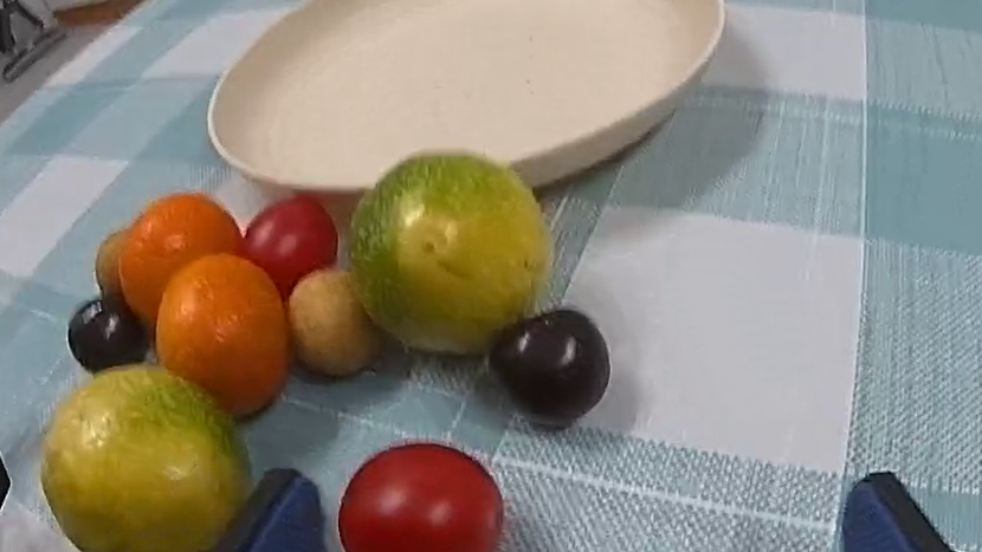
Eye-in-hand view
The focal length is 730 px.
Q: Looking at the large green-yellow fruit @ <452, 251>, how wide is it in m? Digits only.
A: 0.045
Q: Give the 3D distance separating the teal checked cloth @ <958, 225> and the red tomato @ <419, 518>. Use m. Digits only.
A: 0.168
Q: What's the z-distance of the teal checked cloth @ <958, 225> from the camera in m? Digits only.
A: 0.193
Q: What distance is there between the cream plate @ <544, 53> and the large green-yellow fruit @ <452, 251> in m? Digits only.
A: 0.157
